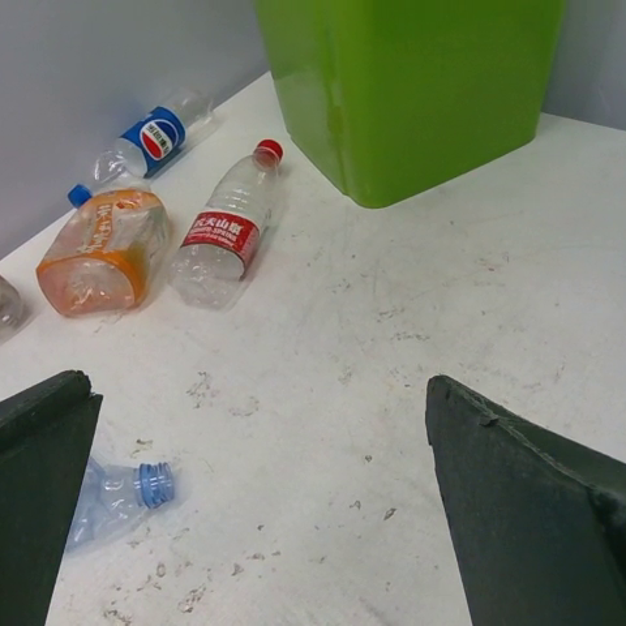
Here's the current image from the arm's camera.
Prompt: The bottle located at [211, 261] remains still. In the picture, must the lime-green bin located at [411, 77] travel down or up to get to it?
A. up
B. down
Response: B. down

Prompt: For the gripper to line itself up with the bottle, does it need to move left or right?
A. left
B. right
Response: A. left

Prompt: Would you say the gripper sits to the left of the lime-green bin located at [411, 77]?
A. No
B. Yes
Response: B. Yes

Prompt: Assess: does a 60 centimeters forward motion of the gripper leave the fingertips short of the bottle?
A. No
B. Yes
Response: A. No

